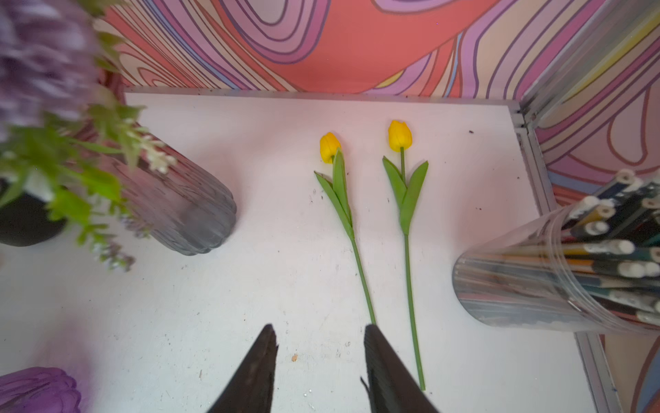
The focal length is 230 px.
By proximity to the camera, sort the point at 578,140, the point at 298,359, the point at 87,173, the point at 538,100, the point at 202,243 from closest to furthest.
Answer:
the point at 87,173 < the point at 298,359 < the point at 202,243 < the point at 578,140 < the point at 538,100

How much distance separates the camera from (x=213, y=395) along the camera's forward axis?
0.260 meters

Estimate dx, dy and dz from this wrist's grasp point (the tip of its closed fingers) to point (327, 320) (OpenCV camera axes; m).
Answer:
(0.010, 0.080, 0.188)

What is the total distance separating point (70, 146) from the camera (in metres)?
0.083

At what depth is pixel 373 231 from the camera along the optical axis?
325mm

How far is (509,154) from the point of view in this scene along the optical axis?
1.188 feet

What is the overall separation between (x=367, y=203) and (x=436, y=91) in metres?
0.254

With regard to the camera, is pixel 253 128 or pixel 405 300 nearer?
pixel 405 300

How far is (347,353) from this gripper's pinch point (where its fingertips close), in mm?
206

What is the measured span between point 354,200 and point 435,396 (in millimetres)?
233

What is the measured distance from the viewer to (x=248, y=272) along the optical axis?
312mm

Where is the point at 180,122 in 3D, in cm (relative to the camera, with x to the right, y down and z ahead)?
(-25.5, -14.4, 42.6)

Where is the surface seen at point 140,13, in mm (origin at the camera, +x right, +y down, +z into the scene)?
(-289, -290, 372)

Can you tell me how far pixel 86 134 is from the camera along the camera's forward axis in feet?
0.296

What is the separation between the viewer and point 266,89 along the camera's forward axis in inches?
18.24

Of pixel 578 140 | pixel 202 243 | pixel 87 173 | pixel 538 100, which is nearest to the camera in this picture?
pixel 87 173

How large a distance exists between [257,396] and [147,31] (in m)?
0.541

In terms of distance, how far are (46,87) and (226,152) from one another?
341 millimetres

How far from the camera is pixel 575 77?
13.07 inches

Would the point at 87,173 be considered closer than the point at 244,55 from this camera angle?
Yes

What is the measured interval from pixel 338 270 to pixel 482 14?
385 millimetres

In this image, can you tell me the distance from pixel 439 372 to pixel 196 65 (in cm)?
58.7

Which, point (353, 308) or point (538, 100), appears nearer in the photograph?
point (353, 308)

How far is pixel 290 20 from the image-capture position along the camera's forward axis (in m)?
0.356

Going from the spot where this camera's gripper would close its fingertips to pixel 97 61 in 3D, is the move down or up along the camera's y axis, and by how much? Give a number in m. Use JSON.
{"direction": "up", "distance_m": 0.096}

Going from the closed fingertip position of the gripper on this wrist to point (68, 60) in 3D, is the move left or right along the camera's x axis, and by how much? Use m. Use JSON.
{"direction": "left", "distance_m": 0.075}

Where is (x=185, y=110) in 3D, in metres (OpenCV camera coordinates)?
(-0.252, -0.167, 0.437)
